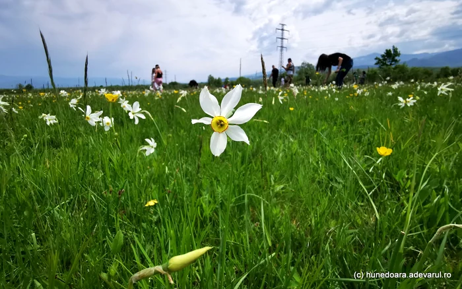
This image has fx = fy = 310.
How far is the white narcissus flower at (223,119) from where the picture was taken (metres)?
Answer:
Its depth is about 0.240 m.
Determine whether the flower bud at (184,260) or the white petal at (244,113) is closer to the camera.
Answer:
The closer one is the flower bud.
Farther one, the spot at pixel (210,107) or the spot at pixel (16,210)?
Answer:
That's the spot at pixel (16,210).
